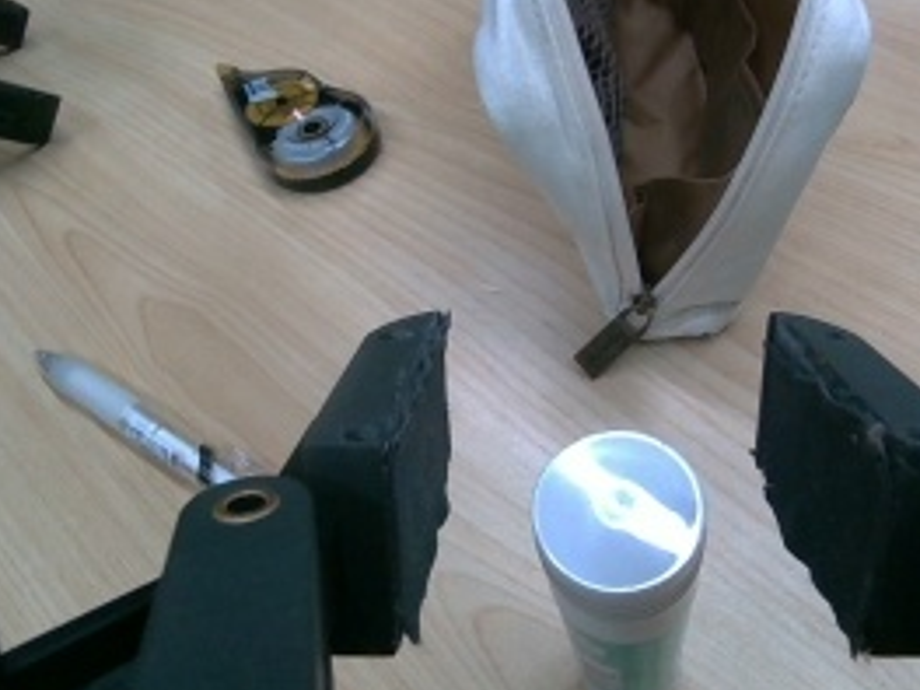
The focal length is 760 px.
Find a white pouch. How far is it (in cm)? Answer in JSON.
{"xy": [673, 43], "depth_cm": 32.2}
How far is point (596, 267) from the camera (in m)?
0.216
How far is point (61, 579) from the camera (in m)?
0.216
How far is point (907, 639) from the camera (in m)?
0.075
